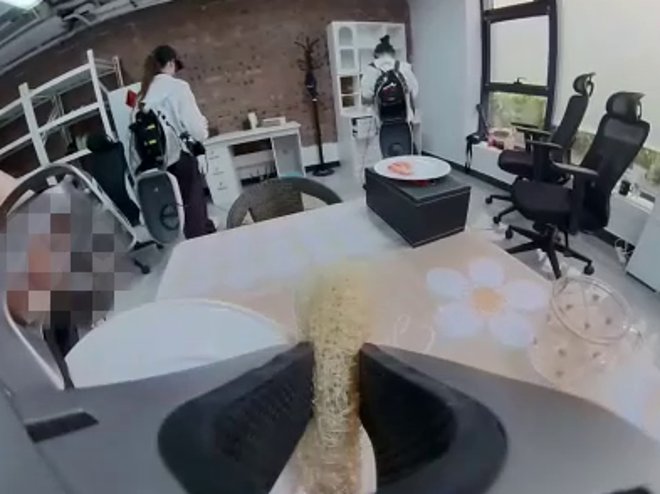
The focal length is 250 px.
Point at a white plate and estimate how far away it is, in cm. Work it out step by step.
Location: (425, 167)
Edge pixels: (375, 168), (449, 168)
Apparent size = 449 − 375 = 74 px
True size ≈ 14.8 cm
Depth = focal length × true size / apparent size = 250 × 14.8 / 74 = 50.0 cm
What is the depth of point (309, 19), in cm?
272.2
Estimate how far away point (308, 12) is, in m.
2.673
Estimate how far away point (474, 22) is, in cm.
221.1
